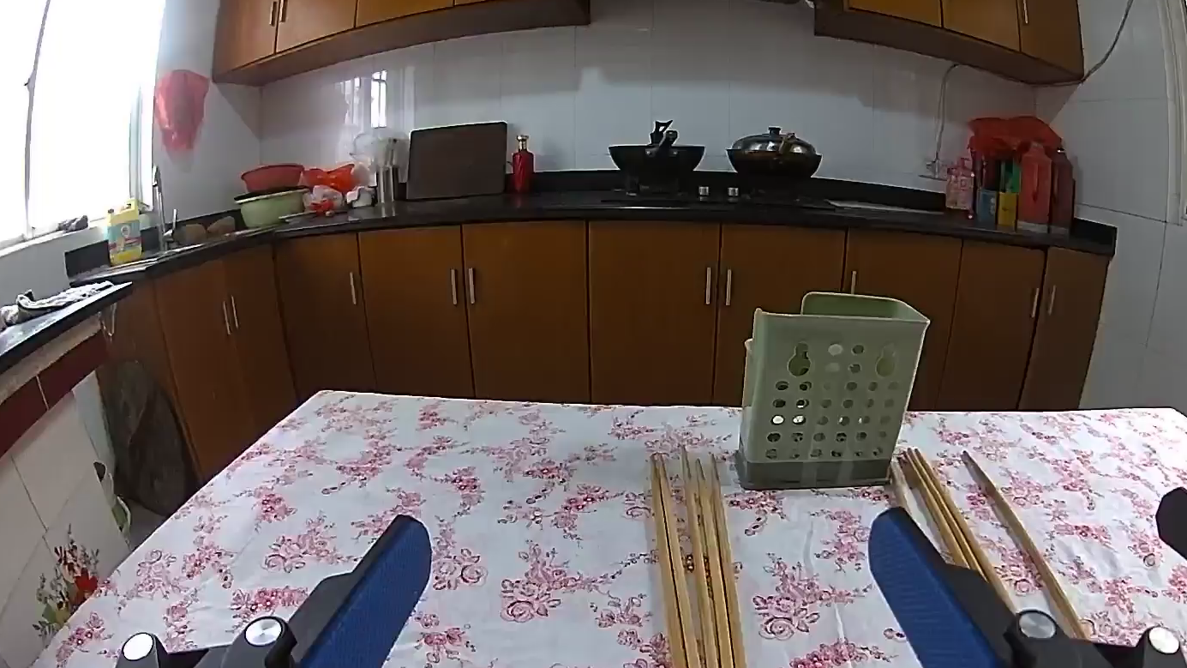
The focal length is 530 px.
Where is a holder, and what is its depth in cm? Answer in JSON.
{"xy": [829, 400], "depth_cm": 37.2}
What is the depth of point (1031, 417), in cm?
51.1
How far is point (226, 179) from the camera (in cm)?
165.2
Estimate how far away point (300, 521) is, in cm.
31.5
